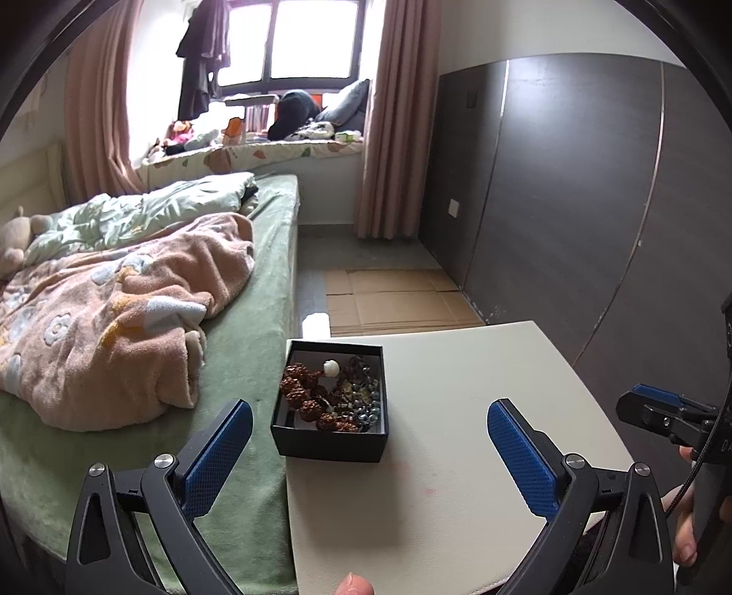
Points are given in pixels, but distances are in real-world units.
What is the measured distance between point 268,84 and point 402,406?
273.0cm

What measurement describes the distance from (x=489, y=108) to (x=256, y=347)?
1.310 m

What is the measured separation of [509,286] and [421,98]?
1178 millimetres

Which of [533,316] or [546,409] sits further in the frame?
[533,316]

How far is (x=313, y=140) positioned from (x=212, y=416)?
1682mm

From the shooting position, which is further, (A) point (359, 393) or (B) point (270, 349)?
(B) point (270, 349)

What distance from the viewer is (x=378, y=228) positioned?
1682mm

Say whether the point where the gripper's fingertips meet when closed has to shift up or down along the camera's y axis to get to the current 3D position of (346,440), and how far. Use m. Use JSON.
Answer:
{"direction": "down", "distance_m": 0.071}

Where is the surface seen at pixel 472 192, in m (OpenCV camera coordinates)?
(0.500, -0.598, 1.187)

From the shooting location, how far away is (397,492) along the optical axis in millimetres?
233

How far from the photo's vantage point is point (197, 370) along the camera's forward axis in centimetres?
30.2

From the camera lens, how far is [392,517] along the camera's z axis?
212 mm

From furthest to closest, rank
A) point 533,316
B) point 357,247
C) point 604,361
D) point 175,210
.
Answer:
point 357,247, point 533,316, point 175,210, point 604,361

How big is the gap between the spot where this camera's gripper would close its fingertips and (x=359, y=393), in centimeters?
16.2

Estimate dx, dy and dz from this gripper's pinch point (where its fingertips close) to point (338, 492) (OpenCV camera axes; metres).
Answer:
(-0.028, 0.130, 0.098)

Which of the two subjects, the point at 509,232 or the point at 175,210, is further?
the point at 509,232

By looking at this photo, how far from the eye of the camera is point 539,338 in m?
0.431

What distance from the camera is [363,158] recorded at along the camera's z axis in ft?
4.642

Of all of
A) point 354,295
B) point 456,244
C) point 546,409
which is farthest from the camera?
point 456,244

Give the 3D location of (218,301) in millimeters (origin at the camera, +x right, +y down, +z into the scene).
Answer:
(-245, -27, 414)

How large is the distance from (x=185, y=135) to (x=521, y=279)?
2.600 metres

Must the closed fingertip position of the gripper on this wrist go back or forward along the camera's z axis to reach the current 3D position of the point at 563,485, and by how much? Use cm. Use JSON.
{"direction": "back", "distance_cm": 7.5}

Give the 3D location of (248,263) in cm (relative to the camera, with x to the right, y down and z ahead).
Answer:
(-23.4, -10.6, 51.0)

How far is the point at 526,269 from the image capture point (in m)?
0.900

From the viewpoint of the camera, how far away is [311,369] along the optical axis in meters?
0.317

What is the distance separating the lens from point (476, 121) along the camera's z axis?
1027mm

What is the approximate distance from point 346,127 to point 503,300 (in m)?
1.433
